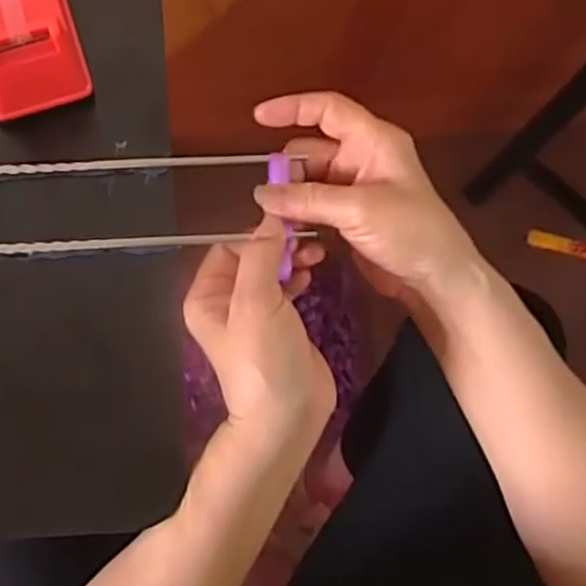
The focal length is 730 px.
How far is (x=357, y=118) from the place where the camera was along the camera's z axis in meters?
0.41

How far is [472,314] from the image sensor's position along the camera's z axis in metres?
0.41

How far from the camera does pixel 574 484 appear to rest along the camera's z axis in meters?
0.41

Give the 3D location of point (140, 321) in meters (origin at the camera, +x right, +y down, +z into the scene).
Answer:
(-0.086, 0.015, 0.397)

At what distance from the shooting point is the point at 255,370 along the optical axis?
1.215ft

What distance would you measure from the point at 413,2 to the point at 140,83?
0.59 m

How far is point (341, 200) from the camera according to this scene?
0.40 m

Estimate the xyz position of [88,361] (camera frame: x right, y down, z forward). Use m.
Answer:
(-0.112, 0.037, 0.386)

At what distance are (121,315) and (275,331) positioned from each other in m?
0.09

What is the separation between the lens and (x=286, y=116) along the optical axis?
42.4cm

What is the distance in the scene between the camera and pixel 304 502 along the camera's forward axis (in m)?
0.94

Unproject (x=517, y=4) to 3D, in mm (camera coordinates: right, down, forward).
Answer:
(268, -358, 937)

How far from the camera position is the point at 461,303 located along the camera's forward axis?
0.41m

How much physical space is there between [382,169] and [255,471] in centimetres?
17.5

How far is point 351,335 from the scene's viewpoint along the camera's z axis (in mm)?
1108

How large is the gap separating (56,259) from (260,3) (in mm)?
562
